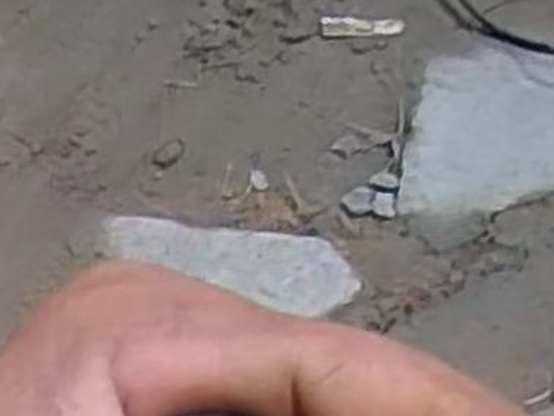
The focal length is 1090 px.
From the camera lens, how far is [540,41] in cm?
78.2

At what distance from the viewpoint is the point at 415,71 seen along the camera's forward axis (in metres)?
0.755

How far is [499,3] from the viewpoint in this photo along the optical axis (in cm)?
80.8

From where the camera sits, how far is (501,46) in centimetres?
77.9

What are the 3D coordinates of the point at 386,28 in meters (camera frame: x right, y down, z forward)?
(0.077, -0.128, 0.780)

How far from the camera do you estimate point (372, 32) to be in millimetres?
777

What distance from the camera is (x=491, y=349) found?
59.9 centimetres

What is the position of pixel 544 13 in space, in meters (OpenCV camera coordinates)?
(0.194, -0.141, 0.808)

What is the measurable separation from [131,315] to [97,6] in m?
0.680

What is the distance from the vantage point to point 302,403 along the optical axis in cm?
11.9

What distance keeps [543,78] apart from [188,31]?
245mm

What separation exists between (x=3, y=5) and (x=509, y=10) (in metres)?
0.367

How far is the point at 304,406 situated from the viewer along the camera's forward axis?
0.119 meters

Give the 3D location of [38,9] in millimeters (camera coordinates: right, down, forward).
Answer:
(-170, -142, 770)

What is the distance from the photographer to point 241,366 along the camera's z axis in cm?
11.8
